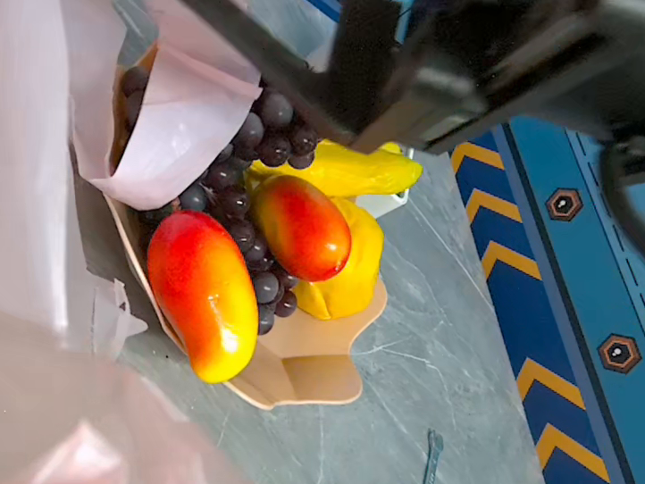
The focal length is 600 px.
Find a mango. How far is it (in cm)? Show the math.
Pixel: (196, 267)
Edge pixels: (166, 217), (246, 365)
Apparent size = √((246 − 166)² + (365 − 217)²) = 168 px
Physical size ≈ 8.0 cm
Depth = focal length × physical size ÷ apparent size = 600 × 8.0 ÷ 168 = 28.6 cm
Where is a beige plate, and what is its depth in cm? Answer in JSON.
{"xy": [304, 368], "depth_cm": 40.4}
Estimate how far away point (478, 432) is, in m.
0.64
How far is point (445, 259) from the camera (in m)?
0.73
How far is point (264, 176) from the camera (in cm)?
38.8
